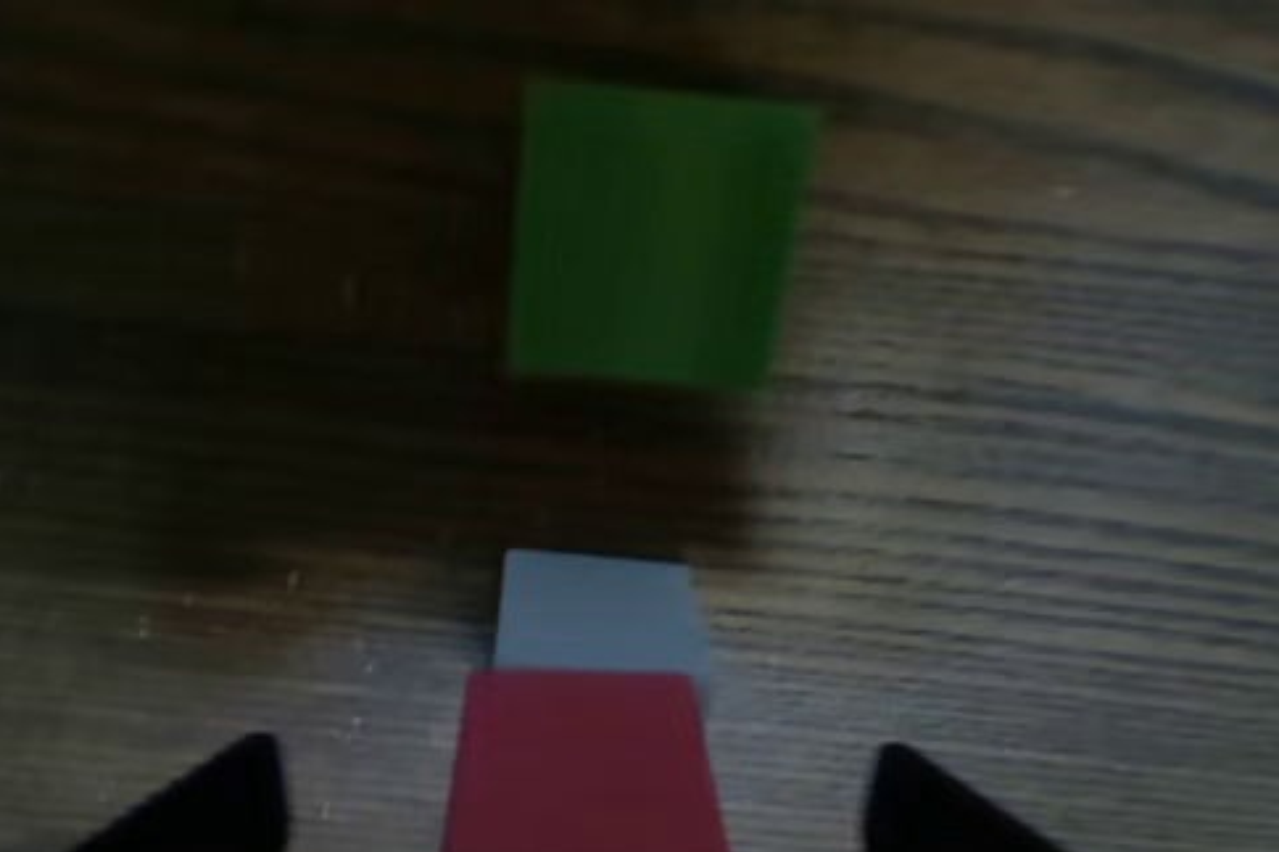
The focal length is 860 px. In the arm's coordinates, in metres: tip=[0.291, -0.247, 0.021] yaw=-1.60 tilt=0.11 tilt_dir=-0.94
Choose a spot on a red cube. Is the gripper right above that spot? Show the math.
Red cube: pixel (584, 808)
Going straight down, the gripper lands at: (560, 627)
Offset right in the picture ≈ 0.002 m
Offset up in the picture ≈ 0.012 m, ignoring height (the point only appears below the landing spot because of the viewpoint)
Picture right, in the arm's axes = (cos(yaw), sin(yaw)) = (cos(-1.60), sin(-1.60)) = (-0.029, -1.000)
Picture up, in the arm's axes = (-sin(yaw), cos(yaw)) = (1.000, -0.029)
Move = offset right * picture right + offset up * picture up = 0.002 * (-0.029, -1.000) + 0.012 * (1.000, -0.029) = (0.012, -0.002) m
Goal = tip + move = (0.291, -0.247) + (0.012, -0.002) = (0.303, -0.249) m
Distance to move = sqrt(0.012^2 + (-0.002)^2) = 0.012 m
Lined up (within 0.02 m)? 0.012 < 0.02, so yes
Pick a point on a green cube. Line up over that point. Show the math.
Green cube: pixel (660, 236)
Going straight down, the gripper lands at: (560, 627)
Offset right in the picture ≈ 0.010 m
Offset up in the picture ≈ 0.060 m
Picture right, in the arm's axes = (cos(yaw), sin(yaw)) = (cos(-1.60), sin(-1.60)) = (-0.029, -1.000)
Picture up, in the arm's axes = (-sin(yaw), cos(yaw)) = (1.000, -0.029)
Move = offset right * picture right + offset up * picture up = 0.010 * (-0.029, -1.000) + 0.060 * (1.000, -0.029) = (0.060, -0.012) m
Goal = tip + move = (0.291, -0.247) + (0.060, -0.012) = (0.351, -0.259) m
Distance to move = sqrt(0.060^2 + (-0.012)^2) = 0.061 m
Lined up before the move (within 0.02 m)? 0.061 >= 0.02, so no
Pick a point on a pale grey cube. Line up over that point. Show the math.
Pale grey cube: pixel (597, 613)
Going straight down, the gripper lands at: (560, 627)
Offset right in the picture ≈ 0.005 m
Offset up in the picture ≈ 0.012 m
Picture right, in the arm's axes = (cos(yaw), sin(yaw)) = (cos(-1.60), sin(-1.60)) = (-0.029, -1.000)
Picture up, in the arm's axes = (-sin(yaw), cos(yaw)) = (1.000, -0.029)
Move = offset right * picture right + offset up * picture up = 0.005 * (-0.029, -1.000) + 0.012 * (1.000, -0.029) = (0.012, -0.005) m
Goal = tip + move = (0.291, -0.247) + (0.012, -0.005) = (0.303, -0.252) m
Distance to move = sqrt(0.012^2 + (-0.005)^2) = 0.013 m
Lined up before the move (within 0.02 m)? 0.013 < 0.02, so yes
